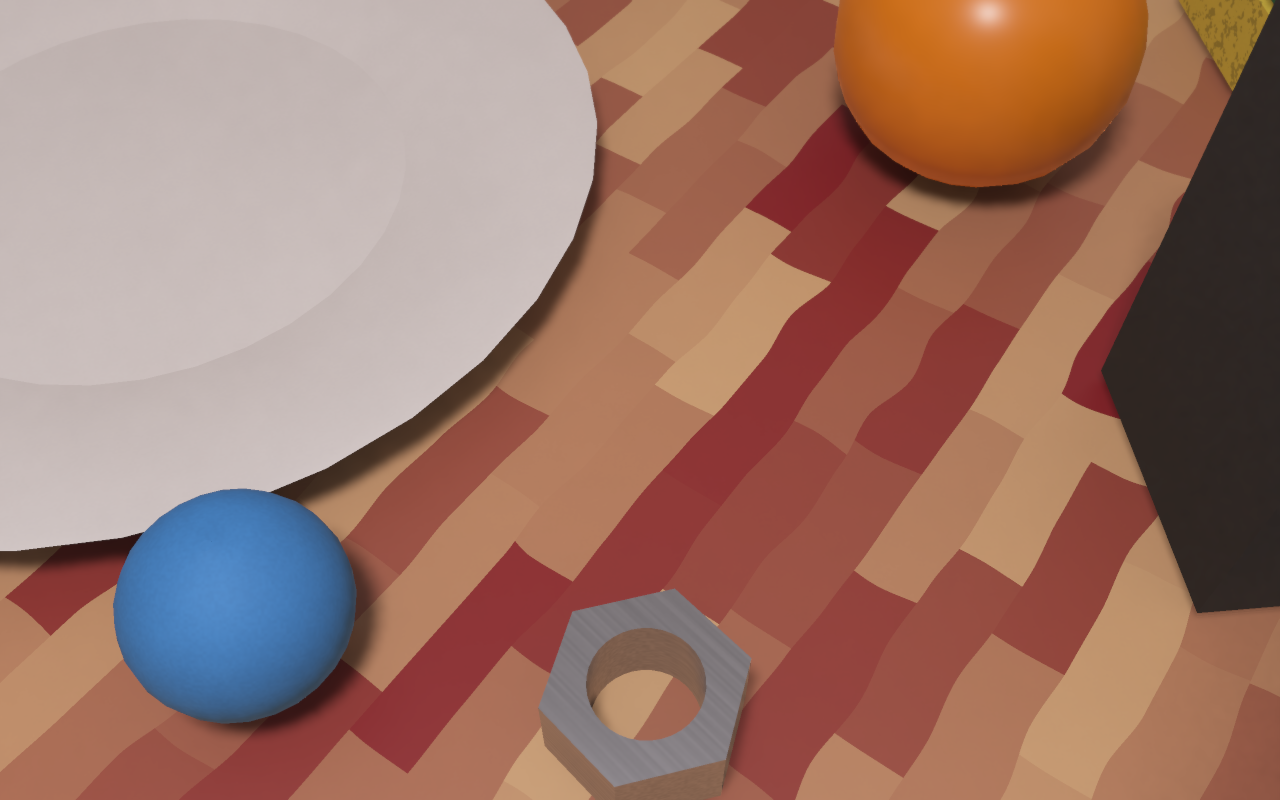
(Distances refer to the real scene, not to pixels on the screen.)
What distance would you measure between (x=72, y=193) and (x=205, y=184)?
0.032 m

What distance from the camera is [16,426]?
0.824 feet

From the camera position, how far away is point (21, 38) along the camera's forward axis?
0.332 meters

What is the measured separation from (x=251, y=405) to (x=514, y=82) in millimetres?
110

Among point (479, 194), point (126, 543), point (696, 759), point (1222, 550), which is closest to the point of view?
point (696, 759)

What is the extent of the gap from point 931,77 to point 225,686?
0.603 feet

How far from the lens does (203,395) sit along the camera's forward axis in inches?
10.11

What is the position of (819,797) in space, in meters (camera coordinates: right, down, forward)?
(0.031, 0.069, 0.215)

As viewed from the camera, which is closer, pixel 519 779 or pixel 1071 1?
pixel 519 779

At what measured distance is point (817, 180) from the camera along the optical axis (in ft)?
1.007

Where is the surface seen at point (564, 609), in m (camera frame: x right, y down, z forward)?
(-0.014, 0.040, 0.237)

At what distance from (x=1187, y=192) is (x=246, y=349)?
0.191 m

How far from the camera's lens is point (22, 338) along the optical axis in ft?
0.893

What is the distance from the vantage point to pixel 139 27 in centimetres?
33.8

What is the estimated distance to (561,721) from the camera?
8.09 inches

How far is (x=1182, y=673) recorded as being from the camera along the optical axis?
228 millimetres

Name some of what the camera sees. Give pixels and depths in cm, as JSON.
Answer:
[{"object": "nut", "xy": [638, 646], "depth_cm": 22.1}]

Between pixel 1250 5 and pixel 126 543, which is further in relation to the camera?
pixel 1250 5
